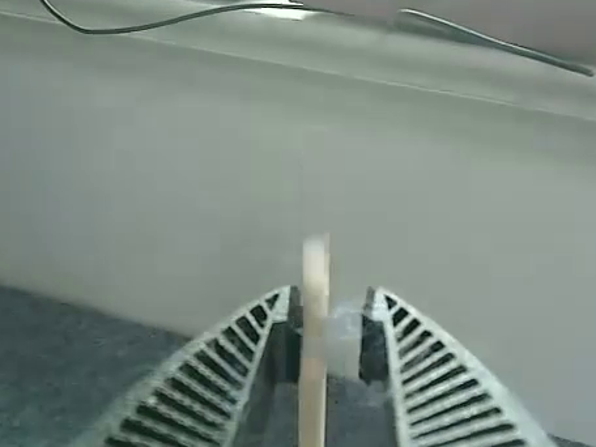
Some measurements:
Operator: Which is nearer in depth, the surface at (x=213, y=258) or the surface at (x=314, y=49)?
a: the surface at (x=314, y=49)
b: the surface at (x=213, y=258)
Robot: a
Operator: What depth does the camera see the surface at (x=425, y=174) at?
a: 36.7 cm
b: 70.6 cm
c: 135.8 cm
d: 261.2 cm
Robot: a
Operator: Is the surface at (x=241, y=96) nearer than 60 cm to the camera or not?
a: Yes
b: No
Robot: a
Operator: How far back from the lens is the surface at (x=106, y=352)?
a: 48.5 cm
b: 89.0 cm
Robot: a
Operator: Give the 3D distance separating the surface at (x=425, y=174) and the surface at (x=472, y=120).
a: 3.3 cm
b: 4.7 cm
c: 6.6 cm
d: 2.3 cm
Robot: b
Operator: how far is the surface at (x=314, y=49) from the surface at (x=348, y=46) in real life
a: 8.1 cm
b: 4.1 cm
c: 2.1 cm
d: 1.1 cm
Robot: c
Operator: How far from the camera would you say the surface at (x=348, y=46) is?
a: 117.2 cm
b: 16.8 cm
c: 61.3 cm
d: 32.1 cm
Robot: d
